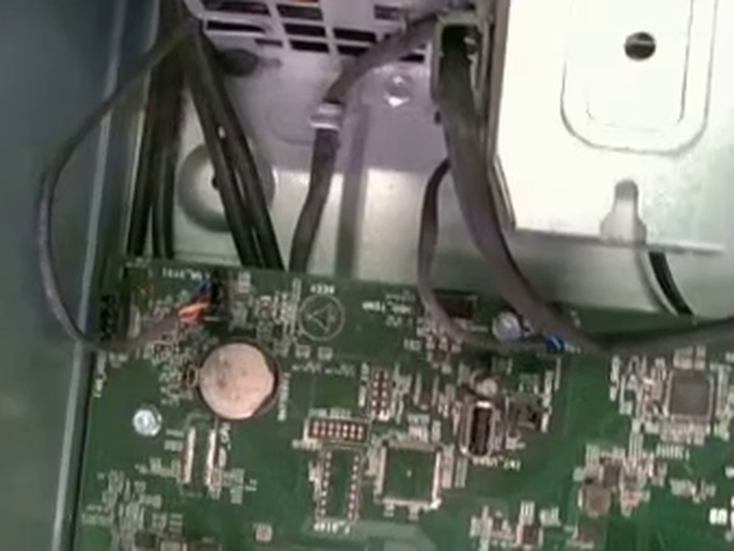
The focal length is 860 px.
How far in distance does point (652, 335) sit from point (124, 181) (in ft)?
0.50

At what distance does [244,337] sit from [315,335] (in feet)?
0.06

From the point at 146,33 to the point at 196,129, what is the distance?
0.100 ft

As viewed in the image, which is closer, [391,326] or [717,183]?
[717,183]

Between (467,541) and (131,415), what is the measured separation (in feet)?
0.32

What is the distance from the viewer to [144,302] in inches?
9.32

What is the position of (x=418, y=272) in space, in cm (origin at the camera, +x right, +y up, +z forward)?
(1.4, 0.1, 23.8)

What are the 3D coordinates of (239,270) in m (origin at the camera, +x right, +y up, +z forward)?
(-0.035, 0.001, 0.238)

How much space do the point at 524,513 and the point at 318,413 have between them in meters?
0.06

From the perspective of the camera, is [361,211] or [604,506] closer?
[604,506]

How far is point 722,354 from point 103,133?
0.584ft

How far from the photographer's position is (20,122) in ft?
0.60

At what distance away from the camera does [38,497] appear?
0.21m

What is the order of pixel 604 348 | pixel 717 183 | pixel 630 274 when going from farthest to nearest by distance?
pixel 630 274 → pixel 604 348 → pixel 717 183

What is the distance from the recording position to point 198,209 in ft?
0.83

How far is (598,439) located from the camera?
0.765 ft

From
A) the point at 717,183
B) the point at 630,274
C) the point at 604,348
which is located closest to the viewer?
the point at 717,183

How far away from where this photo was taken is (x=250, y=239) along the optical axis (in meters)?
0.25

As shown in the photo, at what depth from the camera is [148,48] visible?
239 millimetres

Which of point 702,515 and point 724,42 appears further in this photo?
point 702,515

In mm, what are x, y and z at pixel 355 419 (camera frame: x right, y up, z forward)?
(-3, -39, 235)

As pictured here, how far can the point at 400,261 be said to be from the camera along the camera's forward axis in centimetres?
24.9

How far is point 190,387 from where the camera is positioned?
0.23m
